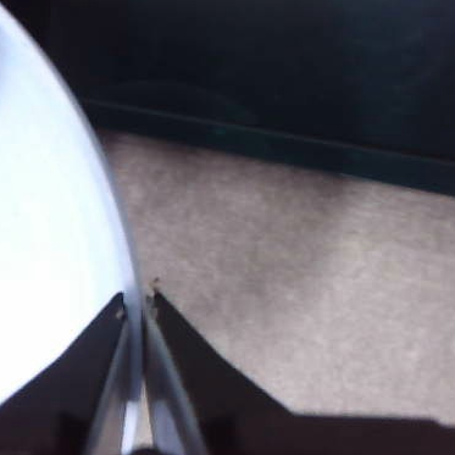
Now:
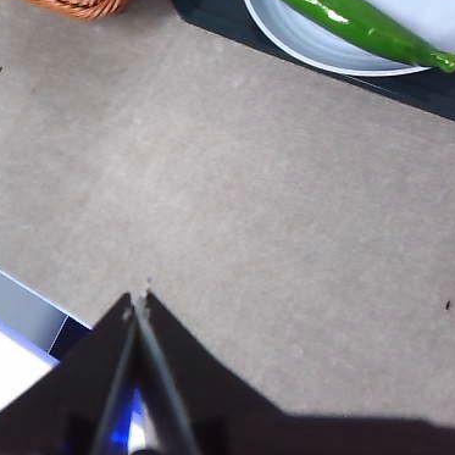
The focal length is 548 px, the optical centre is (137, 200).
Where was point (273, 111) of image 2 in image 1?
[182, 243]
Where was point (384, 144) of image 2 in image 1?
[393, 279]
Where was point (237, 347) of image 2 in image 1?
out of view
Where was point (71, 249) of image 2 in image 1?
out of view
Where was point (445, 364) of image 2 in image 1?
out of view
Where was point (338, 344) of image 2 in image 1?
out of view
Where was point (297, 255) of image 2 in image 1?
out of view
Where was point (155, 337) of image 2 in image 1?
on the gripper
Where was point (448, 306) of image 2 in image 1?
out of view
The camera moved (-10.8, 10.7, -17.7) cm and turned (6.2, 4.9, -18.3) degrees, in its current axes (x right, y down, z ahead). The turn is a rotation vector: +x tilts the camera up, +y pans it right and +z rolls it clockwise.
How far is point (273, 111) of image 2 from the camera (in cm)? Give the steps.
Same point in image 1: (182, 243)
Lens distortion: small
With the camera's turn undone = (182, 243) rotated by (-6.2, -4.9, 18.3) degrees = (111, 307)
Parallax in y = 307 - 111 = 196 px
Pixels from centre = 307 - 200 = 107 px
Depth = (focal length * move down - pixels from centre * move ahead) / parallax = (548 * 10.7 - 107 * (-17.7)) / 196 = (5863.6 - (-1893.9)) / 196 = 7757.5 / 196 = 39.6 cm
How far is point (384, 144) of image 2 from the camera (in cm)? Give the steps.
Same point in image 1: (393, 279)
Lens distortion: small
With the camera's turn undone = (393, 279) rotated by (-6.2, -4.9, 18.3) degrees = (299, 406)
Parallax in y = 406 - 144 = 262 px
Pixels from centre = 406 - 200 = 206 px
Depth = (focal length * move down - pixels from centre * move ahead) / parallax = (548 * 10.7 - 206 * (-17.7)) / 262 = (5863.6 - (-3646.2)) / 262 = 9509.8 / 262 = 36.3 cm
